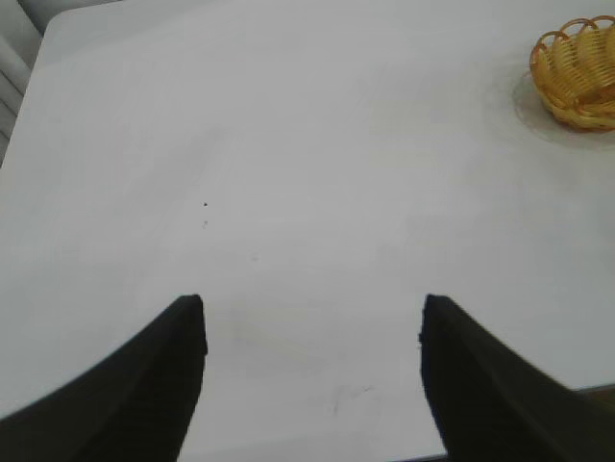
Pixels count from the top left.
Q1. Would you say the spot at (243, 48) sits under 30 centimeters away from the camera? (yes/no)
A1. No.

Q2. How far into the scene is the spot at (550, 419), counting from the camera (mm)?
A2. About 72 millimeters.

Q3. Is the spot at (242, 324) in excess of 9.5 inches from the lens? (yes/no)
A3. Yes.

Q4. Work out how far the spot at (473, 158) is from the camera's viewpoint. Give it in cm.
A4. About 44.1 centimeters.

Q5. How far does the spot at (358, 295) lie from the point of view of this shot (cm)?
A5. About 37.6 centimeters.

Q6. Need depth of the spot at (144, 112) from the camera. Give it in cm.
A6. About 51.1 centimeters.

